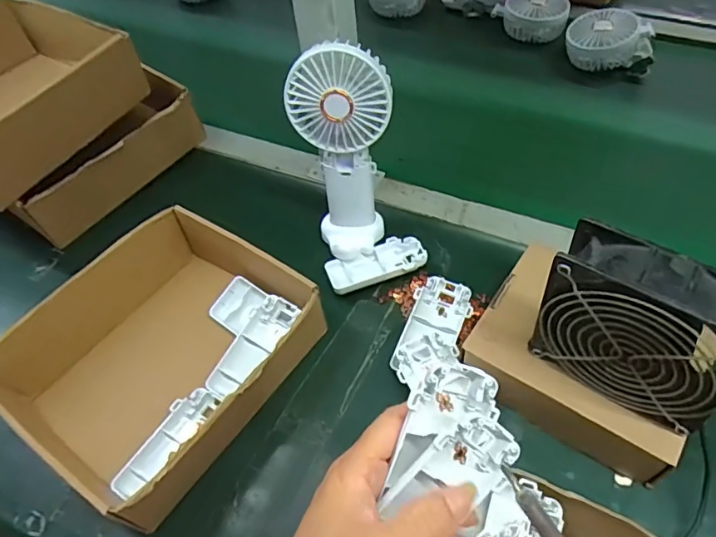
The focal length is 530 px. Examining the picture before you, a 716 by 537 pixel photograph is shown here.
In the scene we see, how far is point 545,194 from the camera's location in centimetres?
86.6

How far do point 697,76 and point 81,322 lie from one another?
803 mm

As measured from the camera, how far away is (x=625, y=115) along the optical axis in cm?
76.1

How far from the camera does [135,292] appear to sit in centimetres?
50.8

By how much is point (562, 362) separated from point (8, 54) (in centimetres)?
69.5

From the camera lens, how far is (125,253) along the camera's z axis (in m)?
0.482

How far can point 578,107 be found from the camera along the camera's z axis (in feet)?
2.587

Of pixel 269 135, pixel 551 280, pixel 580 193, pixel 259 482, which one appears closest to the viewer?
pixel 551 280

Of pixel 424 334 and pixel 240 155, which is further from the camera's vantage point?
pixel 240 155

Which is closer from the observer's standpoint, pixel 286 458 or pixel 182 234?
pixel 286 458

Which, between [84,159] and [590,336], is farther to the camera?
[84,159]

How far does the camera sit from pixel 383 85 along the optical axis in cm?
42.2

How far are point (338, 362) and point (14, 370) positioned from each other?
0.858ft

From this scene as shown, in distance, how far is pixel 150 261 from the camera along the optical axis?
0.504 metres

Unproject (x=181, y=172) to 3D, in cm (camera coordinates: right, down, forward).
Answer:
(-20.6, -11.2, 63.1)

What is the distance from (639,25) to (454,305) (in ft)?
1.554

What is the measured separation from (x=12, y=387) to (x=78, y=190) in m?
0.200

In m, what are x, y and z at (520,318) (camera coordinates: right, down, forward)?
(0.129, 0.040, 0.412)

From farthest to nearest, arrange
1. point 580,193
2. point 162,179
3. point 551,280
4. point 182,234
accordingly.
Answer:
1. point 580,193
2. point 162,179
3. point 182,234
4. point 551,280

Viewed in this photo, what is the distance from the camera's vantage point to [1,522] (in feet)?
1.355

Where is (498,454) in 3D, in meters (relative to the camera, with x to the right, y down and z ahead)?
(0.076, 0.101, 0.282)

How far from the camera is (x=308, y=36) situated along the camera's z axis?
44.4 centimetres

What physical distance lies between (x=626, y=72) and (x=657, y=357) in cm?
51.1
